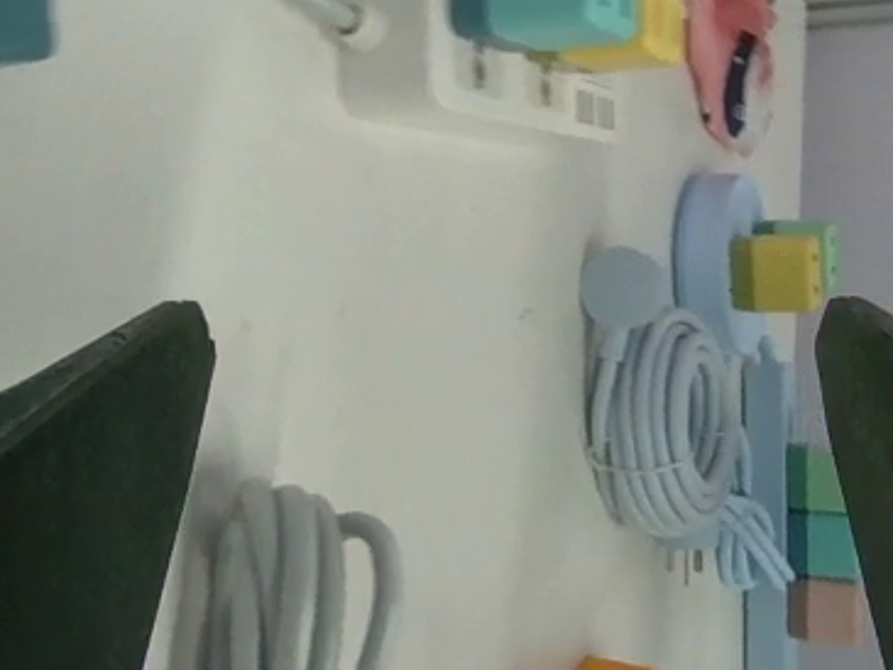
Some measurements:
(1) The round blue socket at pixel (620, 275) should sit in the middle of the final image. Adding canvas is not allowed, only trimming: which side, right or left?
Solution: left
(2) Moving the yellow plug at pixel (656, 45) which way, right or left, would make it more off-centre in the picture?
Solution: right
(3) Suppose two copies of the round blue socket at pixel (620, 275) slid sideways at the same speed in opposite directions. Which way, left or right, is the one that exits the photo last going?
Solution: left
